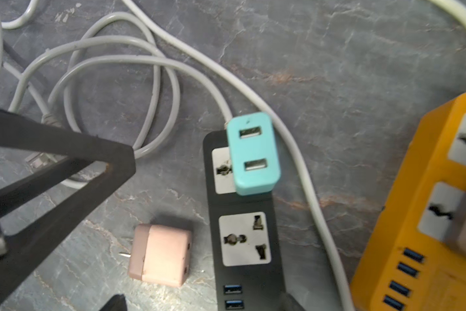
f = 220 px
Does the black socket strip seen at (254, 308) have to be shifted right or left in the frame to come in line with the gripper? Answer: left
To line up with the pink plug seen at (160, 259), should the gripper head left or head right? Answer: left
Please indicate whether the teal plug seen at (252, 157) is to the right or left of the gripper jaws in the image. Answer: right
